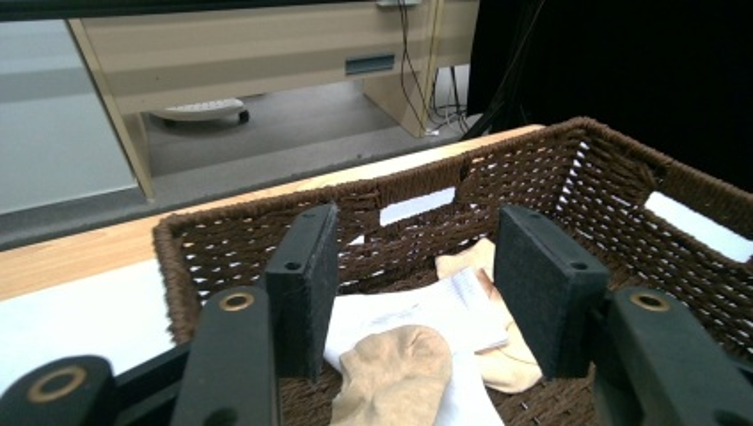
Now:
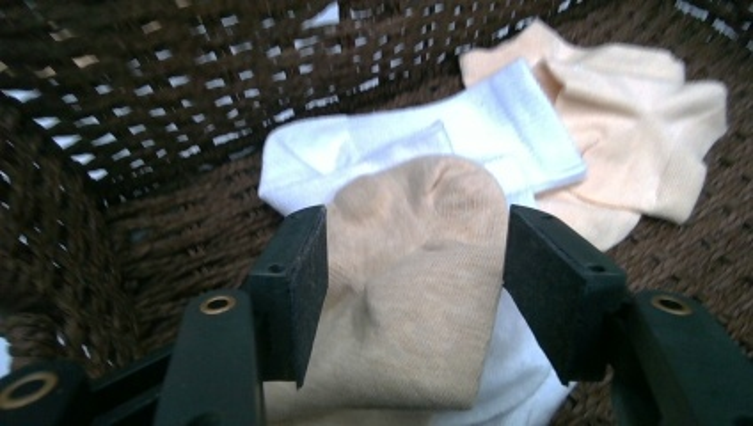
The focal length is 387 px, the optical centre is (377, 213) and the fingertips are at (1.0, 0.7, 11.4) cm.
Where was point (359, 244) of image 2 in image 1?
[369, 374]
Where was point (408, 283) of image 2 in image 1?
[395, 394]
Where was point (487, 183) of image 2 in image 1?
[440, 343]
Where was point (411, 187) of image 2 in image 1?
[399, 342]
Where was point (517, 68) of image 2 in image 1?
[467, 271]
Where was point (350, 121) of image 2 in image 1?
[365, 297]
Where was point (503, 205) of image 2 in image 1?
[449, 356]
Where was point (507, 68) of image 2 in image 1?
[462, 269]
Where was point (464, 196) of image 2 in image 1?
[428, 349]
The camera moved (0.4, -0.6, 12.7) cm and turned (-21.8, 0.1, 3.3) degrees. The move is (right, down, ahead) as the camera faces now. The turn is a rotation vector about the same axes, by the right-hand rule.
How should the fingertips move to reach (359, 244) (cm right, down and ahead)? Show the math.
Same point in image 1: (369, 374)
Lens distortion: small, but there's too little parallax to triangulate reliably
Estimated depth ≈ 13.7 cm
Right of the camera = (x - centre x) * depth / focal length = (359 - 377) * 13.7 / 387 = -0.6 cm
Down from the camera = (y - centre y) * depth / focal length = (244 - 213) * 13.7 / 387 = 1.1 cm
Offset = (right, down, depth) - fingertips = (-0.6, 1.1, 13.7) - (1.0, 0.7, 11.4) = (-1.6, 0.4, 2.3) cm
If I closed now, would that point be between the fingertips? no
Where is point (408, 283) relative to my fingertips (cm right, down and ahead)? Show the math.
Same point in image 1: (395, 394)
Lens distortion: small
With the camera's turn undone = (395, 394) rotated by (21.8, -0.1, -3.3) degrees = (398, 234)
Shift in y = 234 - 283 = -49 px
Pixels from centre = 234 - 213 = 21 px
Depth = (focal length * move down - pixels from centre * move ahead) / shift = (387 * (-0.6) - 21 * 12.7) / (-49) = (-232.2 - 266.7) / (-49) = -498.9 / (-49) = 10.2 cm
Right of the camera = (x - centre x) * depth / focal length = (408 - 377) * 10.2 / 387 = 0.8 cm
Down from the camera = (y - centre y) * depth / focal length = (283 - 213) * 10.2 / 387 = 1.8 cm
Offset = (right, down, depth) - fingertips = (0.8, 1.8, 10.2) - (1.0, 0.7, 11.4) = (-0.2, 1.1, -1.2) cm
If I closed now, would that point be between the fingertips? yes
